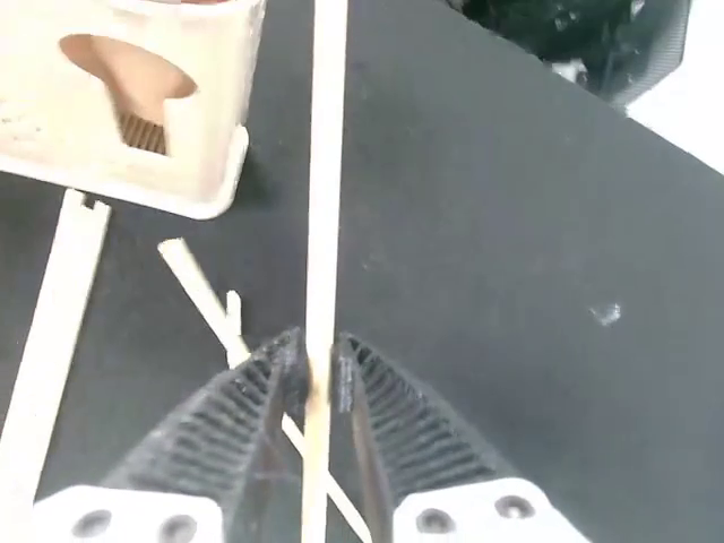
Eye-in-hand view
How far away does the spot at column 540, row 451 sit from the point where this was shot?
Approx. 30 centimetres
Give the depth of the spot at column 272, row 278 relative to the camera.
Approx. 29 centimetres
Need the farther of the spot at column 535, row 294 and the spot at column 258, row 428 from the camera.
The spot at column 535, row 294
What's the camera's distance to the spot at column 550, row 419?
Approx. 31 centimetres
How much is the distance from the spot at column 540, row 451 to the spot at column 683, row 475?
Approx. 10 centimetres
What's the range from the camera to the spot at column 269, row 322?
Approx. 28 centimetres
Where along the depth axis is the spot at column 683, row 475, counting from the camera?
Approx. 32 centimetres
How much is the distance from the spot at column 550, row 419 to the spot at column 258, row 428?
Approx. 26 centimetres
